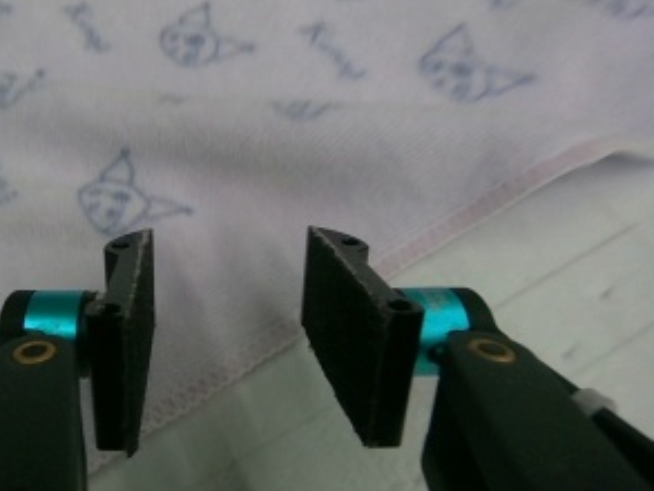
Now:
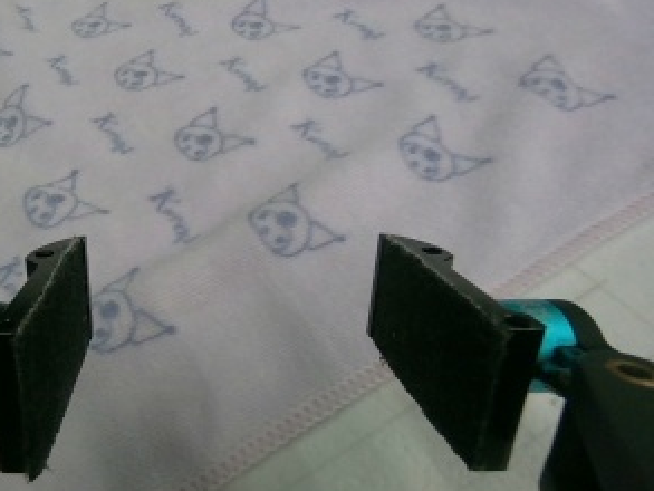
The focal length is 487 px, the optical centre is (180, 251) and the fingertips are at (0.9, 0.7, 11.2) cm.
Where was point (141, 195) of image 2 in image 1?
[119, 104]
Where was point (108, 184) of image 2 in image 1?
[80, 88]
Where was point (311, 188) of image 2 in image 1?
[319, 106]
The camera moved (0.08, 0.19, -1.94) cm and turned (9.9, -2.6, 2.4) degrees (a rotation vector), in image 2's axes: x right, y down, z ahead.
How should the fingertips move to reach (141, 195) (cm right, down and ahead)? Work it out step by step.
In image 1: (119, 104)
Lens distortion: small
Without the rotation = (119, 104) rotated by (-9.9, 2.6, -2.4) degrees = (139, 195)
Parallax in x = 139 - 141 = -2 px, too small to triangulate
Depth ≈ 16.7 cm
Right of the camera = (x - centre x) · depth / focal length = (141 - 180) · 16.7 / 487 = -1.3 cm
Down from the camera = (y - centre y) · depth / focal length = (195 - 251) · 16.7 / 487 = -1.9 cm
From the fingertips = (right, down, depth) - fingertips = (-1.3, -1.9, 16.7) - (0.9, 0.7, 11.2) = (-2.2, -2.6, 5.5) cm
If I closed now, would that point be between the fingertips? no
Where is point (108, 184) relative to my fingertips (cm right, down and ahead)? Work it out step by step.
In image 1: (80, 88)
Lens distortion: small
Without the rotation = (80, 88) rotated by (-9.9, 2.6, -2.4) degrees = (102, 182)
Parallax in x = 102 - 108 = -6 px, too small to triangulate
Depth ≈ 17.2 cm
Right of the camera = (x - centre x) · depth / focal length = (108 - 180) · 17.2 / 487 = -2.5 cm
Down from the camera = (y - centre y) · depth / focal length = (184 - 251) · 17.2 / 487 = -2.4 cm
From the fingertips = (right, down, depth) - fingertips = (-2.5, -2.4, 17.2) - (0.9, 0.7, 11.2) = (-3.4, -3.1, 6.0) cm
If I closed now, would that point be between the fingertips? no
